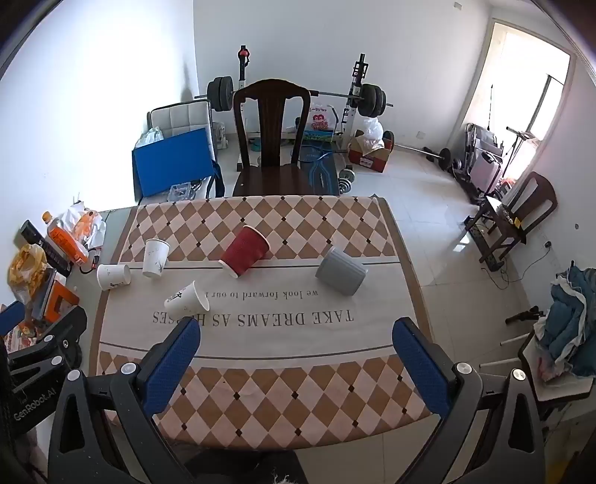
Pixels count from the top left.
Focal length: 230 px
**Would shifting the red ribbed cup near <244, 251> to the left, in the camera's view, reduce its clearance from the grey cup near <342, 271>?**
no

**If the arm is centered on the grey cup near <342, 271> and needs to be centered on the red ribbed cup near <244, 251>, does it move left or right in the camera view?**
left

